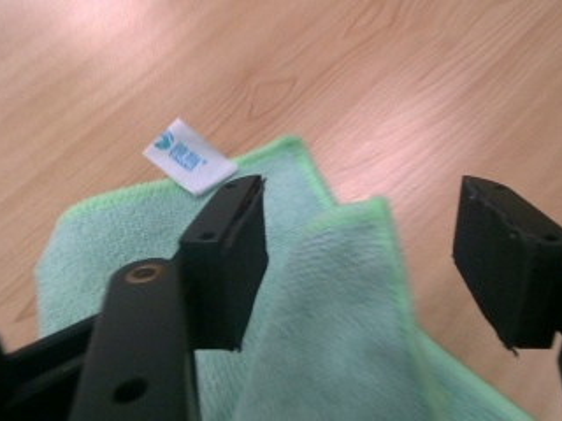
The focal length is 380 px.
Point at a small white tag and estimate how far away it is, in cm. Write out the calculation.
Pixel: (180, 153)
Edges: (173, 180), (205, 142)
Apparent size = √((205 - 173)² + (180 - 142)²) = 50 px
True size ≈ 2.2 cm
Depth = focal length × true size / apparent size = 380 × 2.2 / 50 = 16.7 cm
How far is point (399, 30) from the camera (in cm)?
19.9
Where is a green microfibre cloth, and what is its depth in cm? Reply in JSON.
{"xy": [338, 360], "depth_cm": 13.6}
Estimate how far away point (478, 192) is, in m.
0.097
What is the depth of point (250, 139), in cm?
17.7
